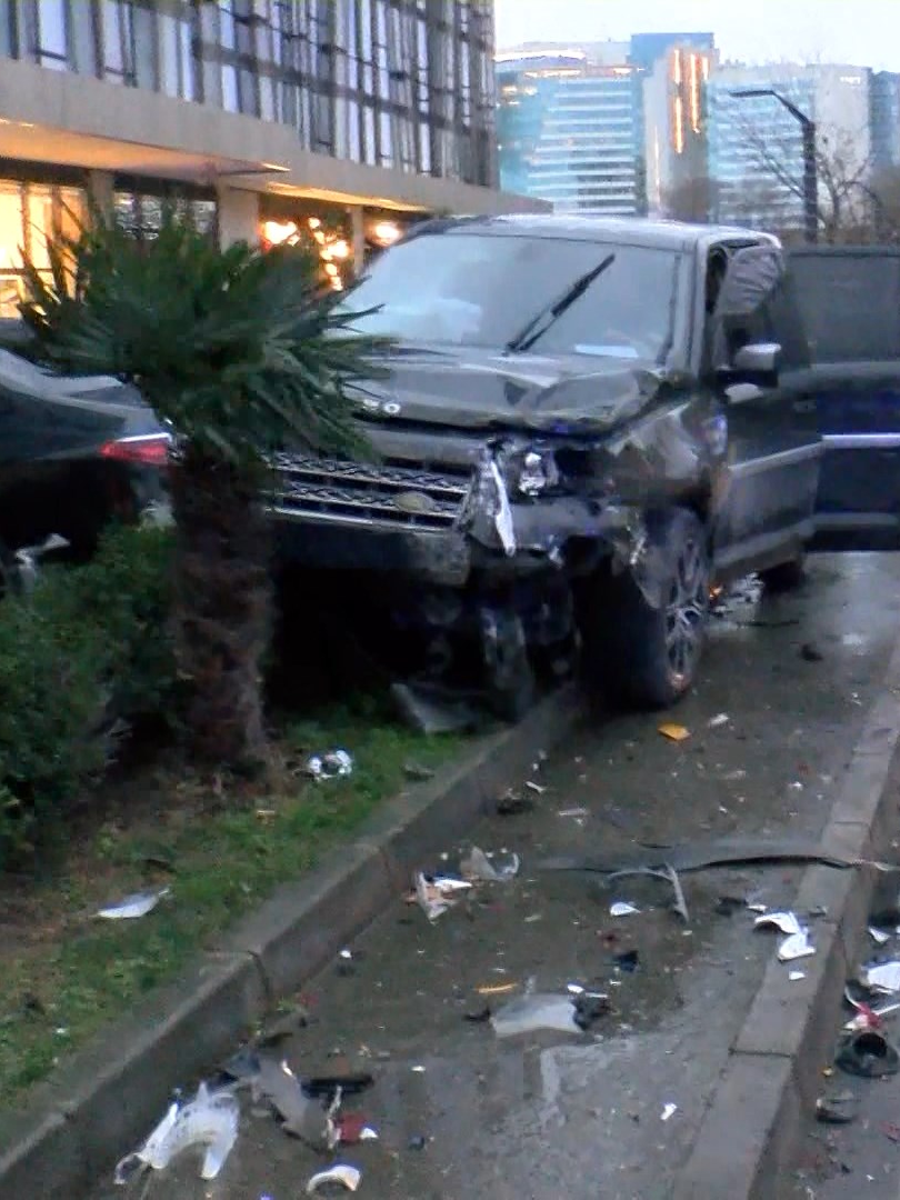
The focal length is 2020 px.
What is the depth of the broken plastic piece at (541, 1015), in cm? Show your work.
Edge pixels: (489, 1018), (578, 1013)
Actual size ≈ 21.4 cm
Size in the image = √((578 - 489)² + (1018 - 1013)²) = 89 px
Distance from the camera = focal length · actual size / size in the image = 2020 · 21.4 / 89 = 485.7 cm
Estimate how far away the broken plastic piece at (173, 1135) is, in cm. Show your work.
Edge pixels: (211, 1083), (121, 1184)
Actual size ≈ 27.8 cm
Size in the image = √((211 - 121)² + (1184 - 1083)²) = 135 px
Distance from the camera = focal length · actual size / size in the image = 2020 · 27.8 / 135 = 416.0 cm
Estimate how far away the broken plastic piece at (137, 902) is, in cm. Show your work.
Edge pixels: (95, 916), (168, 896)
Actual size ≈ 18.9 cm
Size in the image = √((168 - 95)² + (916 - 896)²) = 76 px
Distance from the camera = focal length · actual size / size in the image = 2020 · 18.9 / 76 = 502.3 cm
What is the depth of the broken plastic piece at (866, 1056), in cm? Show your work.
Edge pixels: (835, 1058), (899, 1058)
Actual size ≈ 15.6 cm
Size in the image = 899 - 835 = 64 px
Distance from the camera = focal length · actual size / size in the image = 2020 · 15.6 / 64 = 492.4 cm
